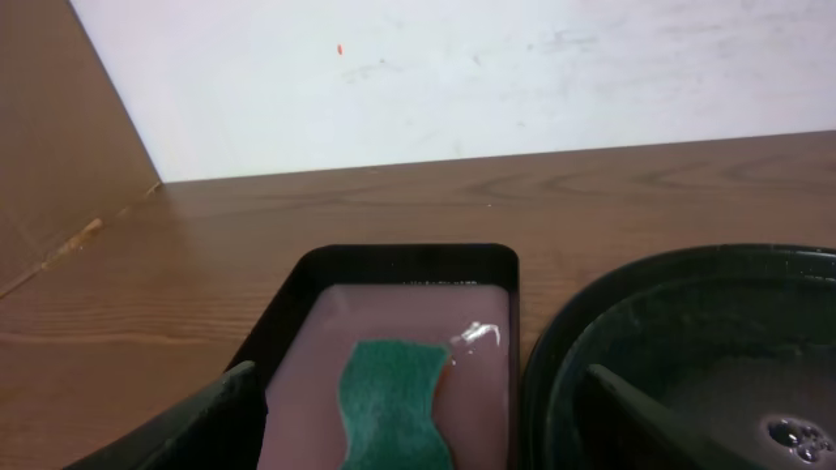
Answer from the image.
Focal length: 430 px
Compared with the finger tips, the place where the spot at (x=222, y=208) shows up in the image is higher.
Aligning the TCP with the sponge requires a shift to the left.
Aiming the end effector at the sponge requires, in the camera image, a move down.
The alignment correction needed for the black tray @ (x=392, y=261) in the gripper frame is 25 mm to the left and 115 mm down.
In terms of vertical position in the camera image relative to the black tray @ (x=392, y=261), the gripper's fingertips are further down.
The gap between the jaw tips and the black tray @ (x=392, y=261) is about 284 mm.
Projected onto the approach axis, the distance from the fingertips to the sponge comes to 112 mm.
